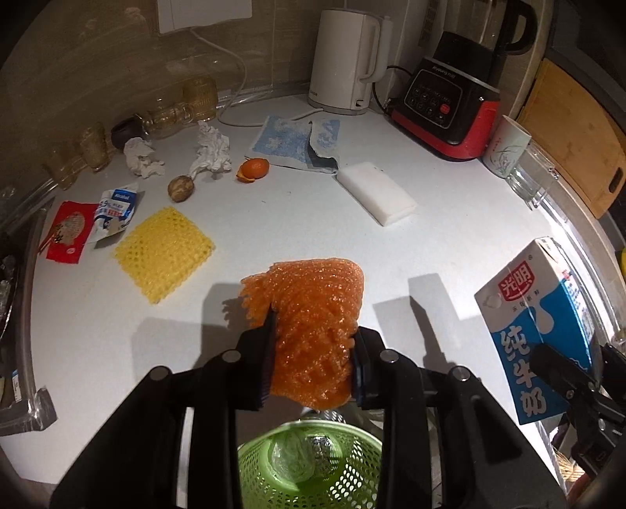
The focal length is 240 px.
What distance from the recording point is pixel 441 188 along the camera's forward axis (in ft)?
1.124

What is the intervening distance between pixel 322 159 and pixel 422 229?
172mm

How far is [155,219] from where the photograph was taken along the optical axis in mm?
231

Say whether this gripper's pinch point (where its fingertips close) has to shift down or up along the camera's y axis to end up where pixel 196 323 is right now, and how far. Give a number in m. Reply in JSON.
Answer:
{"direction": "down", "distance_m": 0.027}

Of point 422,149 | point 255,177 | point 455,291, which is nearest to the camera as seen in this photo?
point 455,291

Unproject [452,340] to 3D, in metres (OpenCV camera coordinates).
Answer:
(0.145, 0.087, 0.201)

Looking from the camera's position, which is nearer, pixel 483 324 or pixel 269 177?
pixel 483 324

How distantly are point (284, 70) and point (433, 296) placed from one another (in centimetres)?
59.7

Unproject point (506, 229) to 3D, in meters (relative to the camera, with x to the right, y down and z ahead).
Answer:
(0.339, -0.043, 0.307)

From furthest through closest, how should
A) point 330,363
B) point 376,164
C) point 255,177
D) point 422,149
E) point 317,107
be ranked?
point 317,107, point 422,149, point 376,164, point 255,177, point 330,363

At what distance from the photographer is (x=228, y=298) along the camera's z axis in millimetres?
212

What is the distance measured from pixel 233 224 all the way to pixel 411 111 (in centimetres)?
42.2

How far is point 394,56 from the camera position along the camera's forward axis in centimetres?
38.1

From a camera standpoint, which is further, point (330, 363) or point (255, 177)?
point (255, 177)

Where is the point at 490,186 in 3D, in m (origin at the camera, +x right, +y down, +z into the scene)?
(0.372, -0.138, 0.375)

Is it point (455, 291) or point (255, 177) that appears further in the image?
point (255, 177)

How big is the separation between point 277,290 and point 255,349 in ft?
0.157

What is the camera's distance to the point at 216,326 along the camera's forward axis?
19.6 centimetres

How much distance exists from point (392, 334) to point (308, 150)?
277 millimetres

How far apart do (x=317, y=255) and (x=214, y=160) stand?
0.613ft

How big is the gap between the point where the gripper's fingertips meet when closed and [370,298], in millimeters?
111

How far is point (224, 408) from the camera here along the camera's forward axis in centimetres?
5.4

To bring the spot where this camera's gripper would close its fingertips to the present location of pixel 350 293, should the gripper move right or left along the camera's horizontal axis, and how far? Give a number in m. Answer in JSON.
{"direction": "right", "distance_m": 0.022}

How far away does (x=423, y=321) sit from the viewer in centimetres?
21.2

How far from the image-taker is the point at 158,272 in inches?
7.92

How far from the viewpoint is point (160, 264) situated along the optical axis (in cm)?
20.5

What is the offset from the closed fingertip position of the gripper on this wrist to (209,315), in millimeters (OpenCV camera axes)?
(-89, 20, 70)
